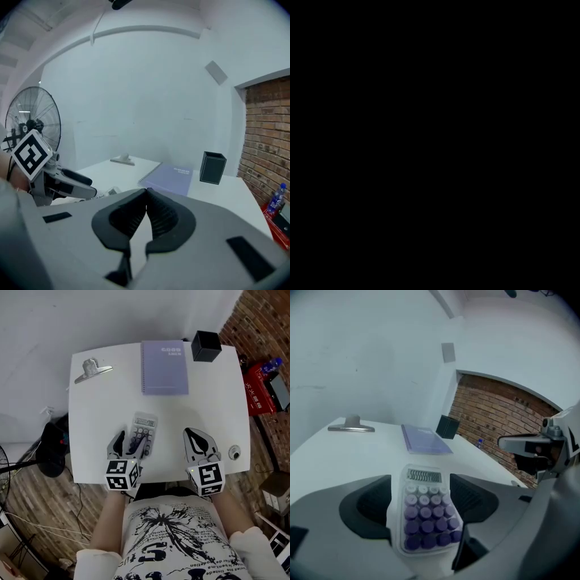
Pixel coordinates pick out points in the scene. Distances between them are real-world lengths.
Q: Work out how far point (388, 360) is from point (437, 375).
A: 650 mm
Q: Which is the far one, point (388, 360) or point (437, 375)?
A: point (437, 375)
Q: Is point (423, 373) more in the foreground than point (381, 448)? Answer yes or no.
A: no
